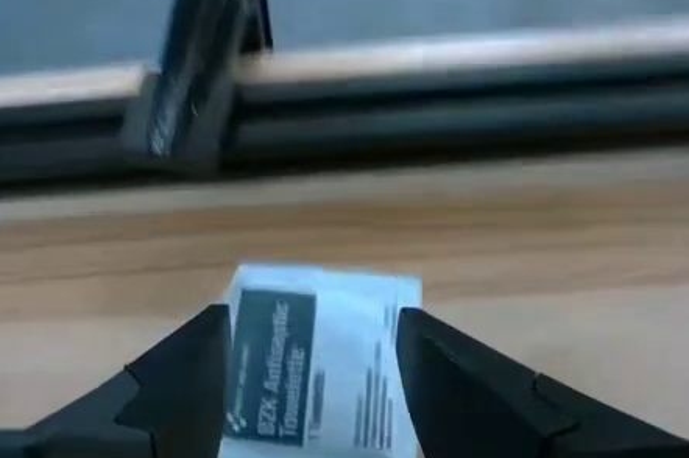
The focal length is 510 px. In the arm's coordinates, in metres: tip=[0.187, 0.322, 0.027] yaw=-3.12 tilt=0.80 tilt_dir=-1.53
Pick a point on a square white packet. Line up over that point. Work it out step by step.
Square white packet: at (320, 430)
Where the gripper would land: (318, 362)
Offset right in the picture ≈ 0.000 m
Offset up in the picture ≈ -0.016 m
Picture right, in the arm's axes = (cos(yaw), sin(yaw)) = (cos(-3.12), sin(-3.12)) = (-1.000, -0.022)
Picture up, in the arm's axes = (-sin(yaw), cos(yaw)) = (0.022, -1.000)
Move = offset right × picture right + offset up × picture up = 0.000 × (-1.000, -0.022) + (-0.016) × (0.022, -1.000) = (0.000, 0.016) m
New position = tip + move = (0.187, 0.322) + (0.000, 0.016) = (0.187, 0.338) m
Length of the move = √(0.000² + 0.016²) = 0.016 m
Already lined up (within 0.02 m)? 0.016 < 0.02, so yes
